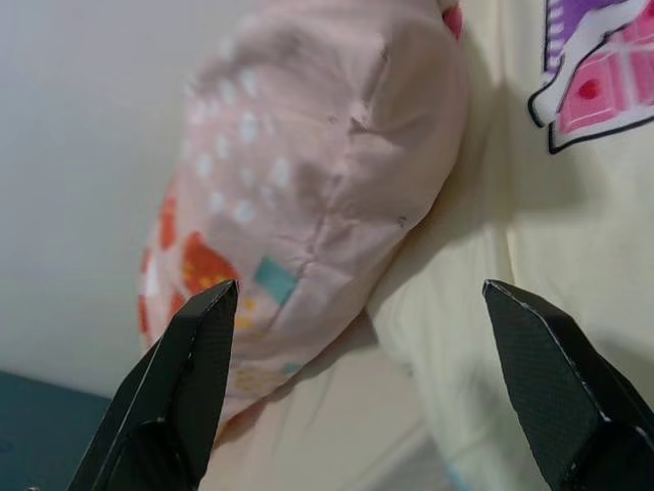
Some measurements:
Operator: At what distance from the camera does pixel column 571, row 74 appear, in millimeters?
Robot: It's roughly 174 millimeters from the lens.
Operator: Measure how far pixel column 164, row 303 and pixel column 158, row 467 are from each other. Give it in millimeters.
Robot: Estimated: 345 millimeters.
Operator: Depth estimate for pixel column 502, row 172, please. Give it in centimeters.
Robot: About 18.7 centimeters.
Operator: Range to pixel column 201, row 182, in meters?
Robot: It's 0.256 meters away.
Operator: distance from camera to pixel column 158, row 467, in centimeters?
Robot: Estimated at 6.9 centimeters.
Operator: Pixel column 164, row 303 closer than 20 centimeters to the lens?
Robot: no
